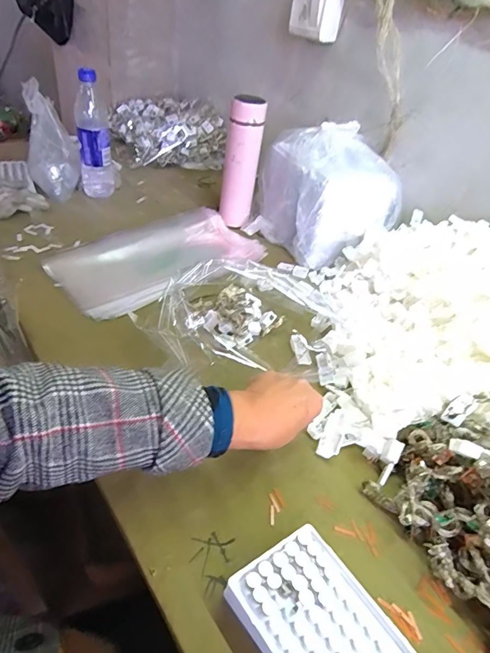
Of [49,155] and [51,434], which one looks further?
[49,155]

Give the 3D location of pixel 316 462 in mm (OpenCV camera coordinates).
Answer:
(81, 157, 464)

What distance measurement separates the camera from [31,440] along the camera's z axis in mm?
289

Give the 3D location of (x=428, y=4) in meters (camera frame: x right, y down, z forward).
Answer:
(0.264, -0.461, 0.670)

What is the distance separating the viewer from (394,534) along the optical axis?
41.3cm

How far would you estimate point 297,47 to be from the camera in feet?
2.83

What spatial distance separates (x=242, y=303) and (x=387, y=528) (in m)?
0.35

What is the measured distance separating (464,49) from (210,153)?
59.9cm

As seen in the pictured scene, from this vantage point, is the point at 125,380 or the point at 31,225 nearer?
the point at 125,380

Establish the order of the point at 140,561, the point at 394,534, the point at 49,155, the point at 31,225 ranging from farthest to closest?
the point at 49,155, the point at 31,225, the point at 394,534, the point at 140,561

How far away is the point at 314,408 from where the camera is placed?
1.400ft

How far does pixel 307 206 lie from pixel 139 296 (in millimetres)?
312

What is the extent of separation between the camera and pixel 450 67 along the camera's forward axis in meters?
0.66

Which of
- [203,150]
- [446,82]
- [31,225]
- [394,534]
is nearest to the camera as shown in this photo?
[394,534]

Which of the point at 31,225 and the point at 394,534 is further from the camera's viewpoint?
the point at 31,225

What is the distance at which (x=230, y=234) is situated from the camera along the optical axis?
84.8cm

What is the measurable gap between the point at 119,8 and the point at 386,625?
1333 millimetres

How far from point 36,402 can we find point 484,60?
72.1 centimetres

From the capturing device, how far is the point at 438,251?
0.67 meters

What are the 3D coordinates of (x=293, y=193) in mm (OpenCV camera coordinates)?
(82, -229, 768)

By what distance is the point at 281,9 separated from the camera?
88.0 cm

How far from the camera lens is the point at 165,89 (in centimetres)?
124.7

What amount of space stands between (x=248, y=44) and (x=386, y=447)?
96.2cm
